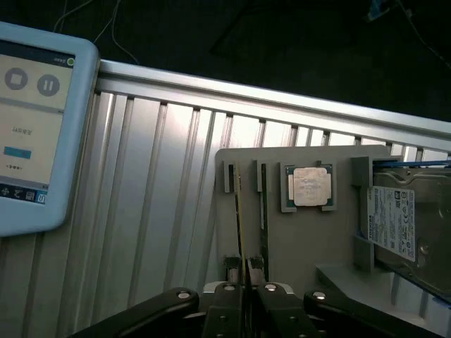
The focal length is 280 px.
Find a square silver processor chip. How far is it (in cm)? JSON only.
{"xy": [312, 184], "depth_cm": 31.4}
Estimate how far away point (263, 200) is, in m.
0.31
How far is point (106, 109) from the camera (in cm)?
32.8
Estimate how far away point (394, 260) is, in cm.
26.0
